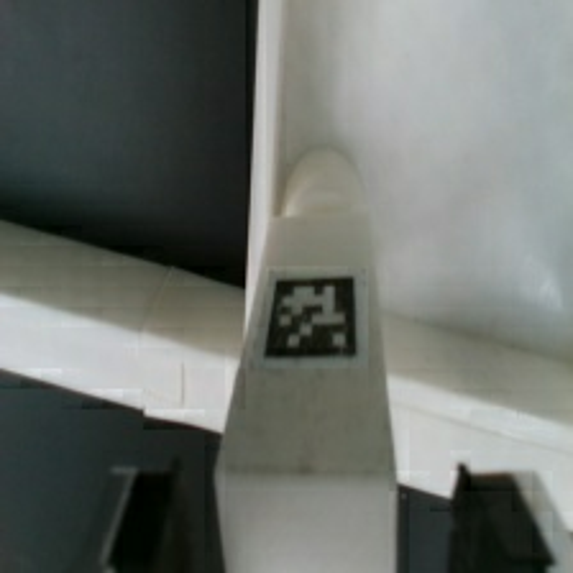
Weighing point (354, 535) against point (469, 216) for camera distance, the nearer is point (354, 535).
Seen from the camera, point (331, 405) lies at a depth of 7.1 centimeters.
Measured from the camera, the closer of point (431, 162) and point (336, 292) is point (336, 292).
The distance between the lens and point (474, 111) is 13.6 centimeters.
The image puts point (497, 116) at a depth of 13.6 centimeters.
